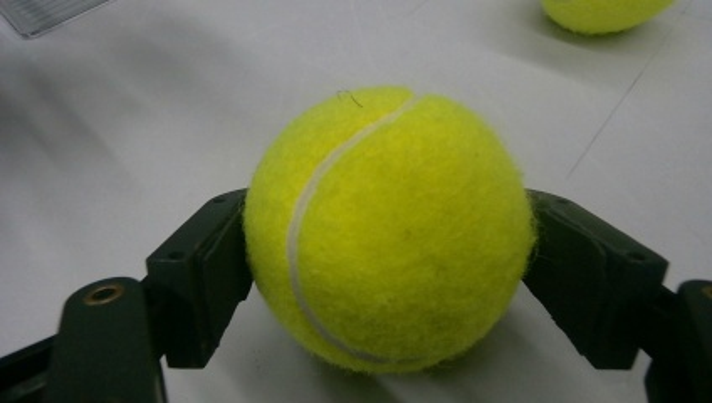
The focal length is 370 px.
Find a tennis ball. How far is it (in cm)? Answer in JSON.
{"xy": [388, 230], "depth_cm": 5.9}
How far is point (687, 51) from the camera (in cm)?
16.9
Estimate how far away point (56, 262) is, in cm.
13.3
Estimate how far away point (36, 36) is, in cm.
23.7
